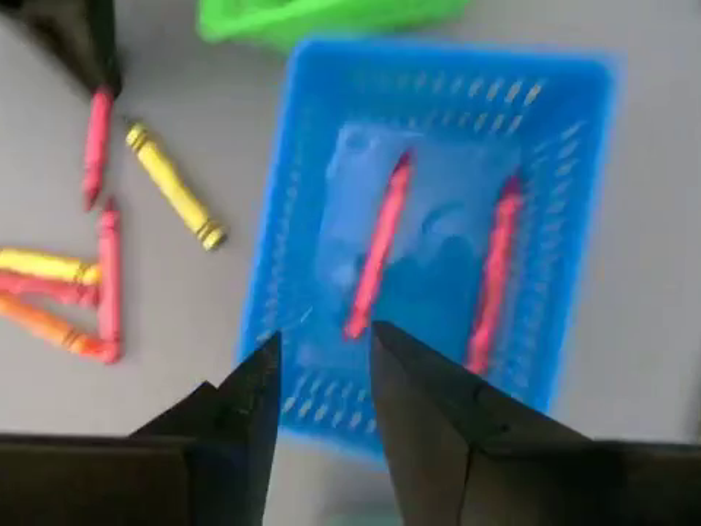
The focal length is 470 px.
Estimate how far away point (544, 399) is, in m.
0.155
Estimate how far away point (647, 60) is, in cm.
19.9
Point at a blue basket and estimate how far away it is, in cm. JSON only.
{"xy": [497, 114], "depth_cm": 19.2}
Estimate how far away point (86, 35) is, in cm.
21.7
